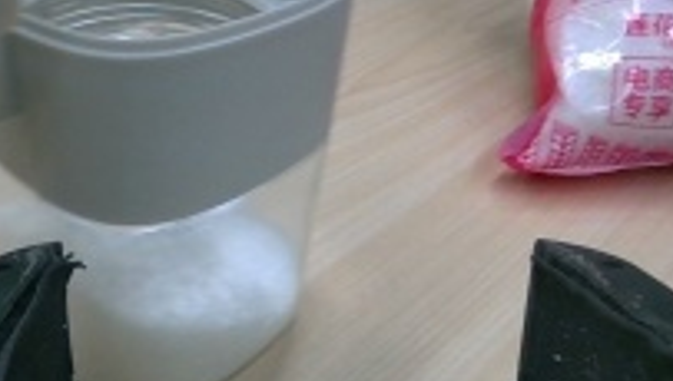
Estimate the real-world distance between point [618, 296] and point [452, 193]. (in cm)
18.3 cm.

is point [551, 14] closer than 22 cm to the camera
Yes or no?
No.

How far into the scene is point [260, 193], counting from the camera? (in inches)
5.8 in.

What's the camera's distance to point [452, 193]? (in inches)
10.6 in.

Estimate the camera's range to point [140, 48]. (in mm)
111 mm.

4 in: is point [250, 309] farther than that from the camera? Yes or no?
Yes.

